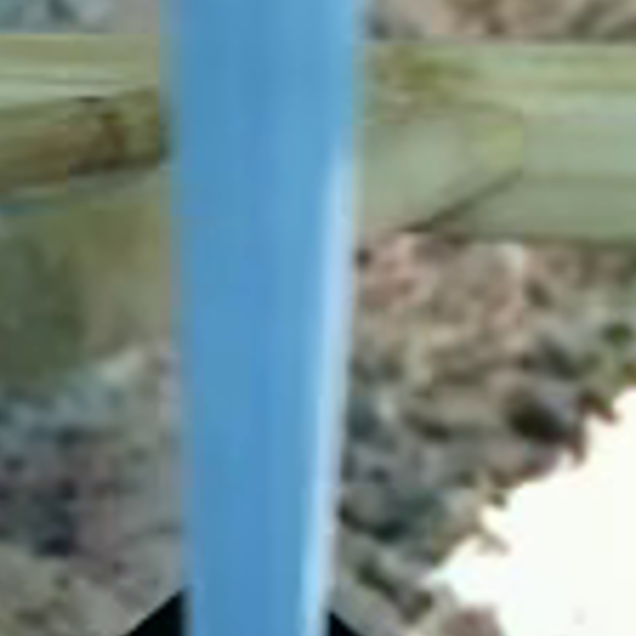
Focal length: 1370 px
How far back from the lens is pixel column 440, row 2? (Unit: m) Answer in JSON.
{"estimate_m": 0.152}
Pixel column 133, row 593 — depth? (Unit: m) Answer in JSON.
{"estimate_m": 0.182}
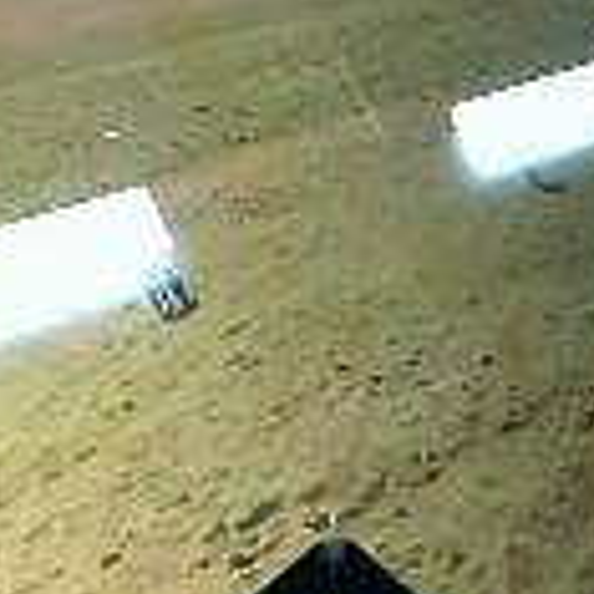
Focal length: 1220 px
How far back from the lens is pixel column 474, row 88? (Unit: m) Answer in JSON.
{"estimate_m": 0.719}
Pixel column 2, row 22 — depth? (Unit: m) Answer in JSON.
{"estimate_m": 0.604}
